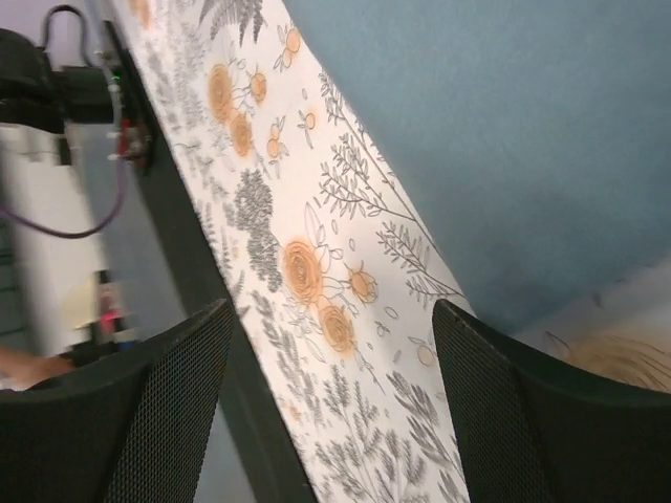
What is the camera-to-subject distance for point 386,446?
21.8cm

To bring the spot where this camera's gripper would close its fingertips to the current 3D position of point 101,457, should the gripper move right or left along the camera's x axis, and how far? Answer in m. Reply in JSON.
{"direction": "left", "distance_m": 0.038}

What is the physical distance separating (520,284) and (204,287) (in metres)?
0.32

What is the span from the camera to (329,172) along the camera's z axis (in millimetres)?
212

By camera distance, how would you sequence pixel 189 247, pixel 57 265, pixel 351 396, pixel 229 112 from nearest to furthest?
1. pixel 351 396
2. pixel 229 112
3. pixel 189 247
4. pixel 57 265

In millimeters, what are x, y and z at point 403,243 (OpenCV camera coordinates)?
(29, -5, 181)

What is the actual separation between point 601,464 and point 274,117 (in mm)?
229

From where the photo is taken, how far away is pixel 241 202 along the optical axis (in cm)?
29.7

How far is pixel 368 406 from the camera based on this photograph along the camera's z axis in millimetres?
223

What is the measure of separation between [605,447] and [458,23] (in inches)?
5.23

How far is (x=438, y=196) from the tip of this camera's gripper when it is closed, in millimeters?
60

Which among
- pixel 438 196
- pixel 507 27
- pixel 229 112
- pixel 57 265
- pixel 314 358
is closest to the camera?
pixel 507 27

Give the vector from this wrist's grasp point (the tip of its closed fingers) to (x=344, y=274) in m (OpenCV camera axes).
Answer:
(0.006, -0.010, 0.068)

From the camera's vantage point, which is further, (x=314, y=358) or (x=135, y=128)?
(x=135, y=128)

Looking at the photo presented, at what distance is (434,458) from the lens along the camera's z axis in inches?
7.50

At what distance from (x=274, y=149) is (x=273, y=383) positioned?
172 mm

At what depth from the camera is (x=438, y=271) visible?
0.553ft

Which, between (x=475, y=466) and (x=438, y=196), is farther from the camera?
(x=438, y=196)

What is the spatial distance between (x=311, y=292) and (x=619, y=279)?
0.16 metres

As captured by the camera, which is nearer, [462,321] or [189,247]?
[462,321]

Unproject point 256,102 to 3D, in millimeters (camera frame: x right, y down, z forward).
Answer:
(-49, -96, 255)

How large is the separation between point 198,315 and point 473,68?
0.394ft

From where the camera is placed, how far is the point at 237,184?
298 millimetres

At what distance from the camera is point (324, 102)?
20.5 centimetres

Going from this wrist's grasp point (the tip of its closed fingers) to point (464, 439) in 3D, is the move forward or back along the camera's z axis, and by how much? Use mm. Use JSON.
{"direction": "back", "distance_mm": 35}

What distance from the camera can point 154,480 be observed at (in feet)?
0.28

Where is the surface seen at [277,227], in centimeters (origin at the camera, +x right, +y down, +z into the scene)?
(-3.7, -1.8, 26.4)
